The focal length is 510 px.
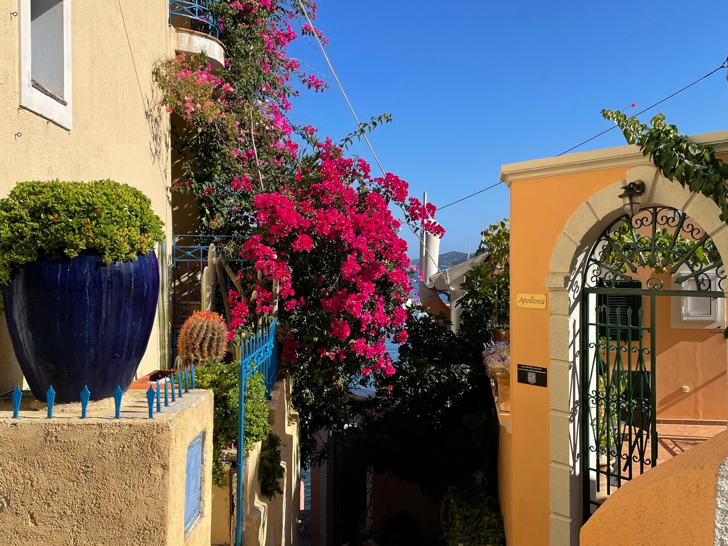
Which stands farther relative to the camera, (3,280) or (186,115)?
(186,115)

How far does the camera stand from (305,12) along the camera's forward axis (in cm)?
840

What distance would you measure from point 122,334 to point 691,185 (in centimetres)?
435

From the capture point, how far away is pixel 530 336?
551 cm

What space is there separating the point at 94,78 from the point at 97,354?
2.82 m

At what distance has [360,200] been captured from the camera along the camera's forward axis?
7105mm

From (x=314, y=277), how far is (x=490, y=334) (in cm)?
341

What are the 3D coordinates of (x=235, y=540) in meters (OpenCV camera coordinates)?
(-1.04, 2.16, 4.14)

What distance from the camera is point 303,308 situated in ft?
22.1

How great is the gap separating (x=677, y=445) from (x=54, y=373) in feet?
24.9

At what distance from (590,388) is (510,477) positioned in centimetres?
146

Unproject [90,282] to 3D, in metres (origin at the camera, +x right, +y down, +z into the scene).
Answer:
(-1.31, 0.04, 2.46)

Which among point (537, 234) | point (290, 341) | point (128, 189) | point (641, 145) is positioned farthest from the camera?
point (290, 341)

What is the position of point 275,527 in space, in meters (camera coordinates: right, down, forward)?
(-0.92, 2.64, 5.34)

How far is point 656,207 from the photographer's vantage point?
4.70 m

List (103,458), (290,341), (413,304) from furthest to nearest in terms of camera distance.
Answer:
(413,304) → (290,341) → (103,458)

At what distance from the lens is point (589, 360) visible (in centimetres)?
532

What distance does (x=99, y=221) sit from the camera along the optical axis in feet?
8.13

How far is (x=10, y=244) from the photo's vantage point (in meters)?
2.40

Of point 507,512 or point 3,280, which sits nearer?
point 3,280

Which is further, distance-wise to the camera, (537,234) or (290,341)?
(290,341)

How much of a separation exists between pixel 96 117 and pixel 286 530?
5065 millimetres

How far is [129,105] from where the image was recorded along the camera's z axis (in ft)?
16.8
